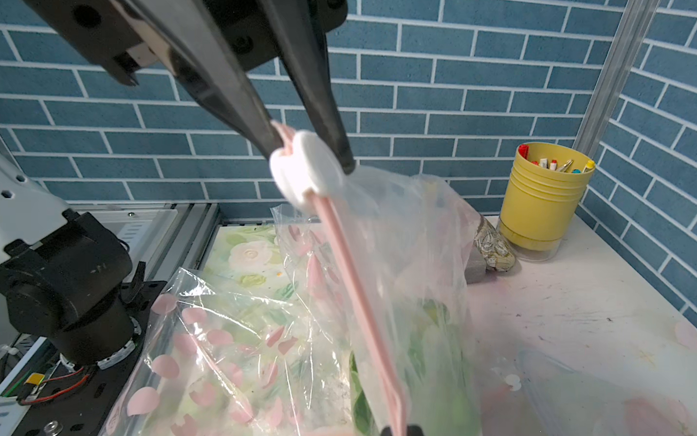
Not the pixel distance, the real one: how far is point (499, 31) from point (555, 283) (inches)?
15.6 in

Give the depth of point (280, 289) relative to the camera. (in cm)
48.4 cm

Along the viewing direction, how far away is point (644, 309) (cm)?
43.3 cm

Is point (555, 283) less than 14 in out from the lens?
No

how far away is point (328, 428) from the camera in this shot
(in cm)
30.5 cm

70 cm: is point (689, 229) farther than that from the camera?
No

